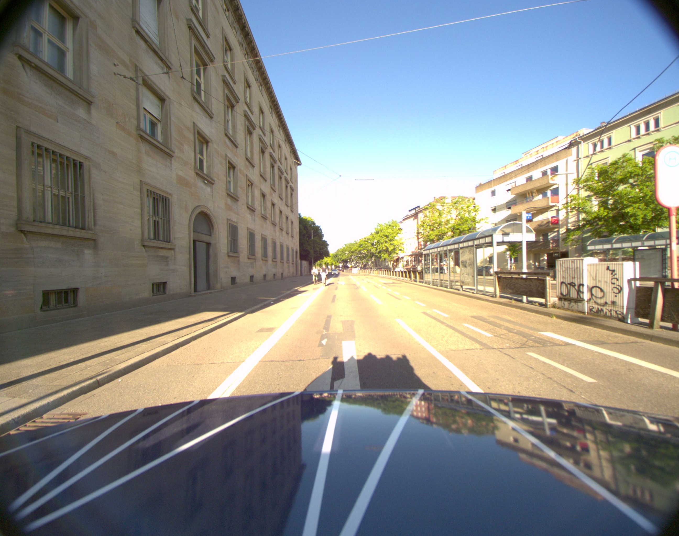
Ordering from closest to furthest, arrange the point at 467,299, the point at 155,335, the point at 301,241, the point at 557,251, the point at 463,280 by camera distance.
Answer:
the point at 155,335
the point at 467,299
the point at 463,280
the point at 557,251
the point at 301,241

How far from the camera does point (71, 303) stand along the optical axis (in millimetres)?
6699

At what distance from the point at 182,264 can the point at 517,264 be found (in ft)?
137

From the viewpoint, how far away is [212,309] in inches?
369

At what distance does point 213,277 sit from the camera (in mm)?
14102

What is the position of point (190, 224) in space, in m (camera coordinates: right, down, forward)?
(-7.37, -2.26, 11.73)

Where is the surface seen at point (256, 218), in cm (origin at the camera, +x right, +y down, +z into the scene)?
(-737, -453, 2093)

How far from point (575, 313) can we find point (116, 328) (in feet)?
40.0

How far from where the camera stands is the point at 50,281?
609 cm

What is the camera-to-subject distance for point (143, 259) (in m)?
8.95

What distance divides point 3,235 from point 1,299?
1415mm

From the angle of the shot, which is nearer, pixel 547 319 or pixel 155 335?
pixel 155 335

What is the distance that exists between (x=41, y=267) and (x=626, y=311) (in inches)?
539

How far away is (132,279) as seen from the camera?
8.49 meters

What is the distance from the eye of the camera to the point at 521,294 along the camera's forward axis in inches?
320

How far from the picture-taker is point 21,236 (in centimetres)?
550

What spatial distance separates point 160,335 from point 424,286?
14.8 metres

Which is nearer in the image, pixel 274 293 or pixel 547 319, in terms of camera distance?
pixel 547 319

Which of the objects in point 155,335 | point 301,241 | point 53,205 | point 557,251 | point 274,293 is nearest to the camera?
point 155,335

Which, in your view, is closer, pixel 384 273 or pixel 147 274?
pixel 147 274

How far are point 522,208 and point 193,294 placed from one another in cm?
4026

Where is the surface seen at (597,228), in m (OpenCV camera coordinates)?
(25.91, -4.24, 24.04)

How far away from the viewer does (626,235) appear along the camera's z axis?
20.7 metres
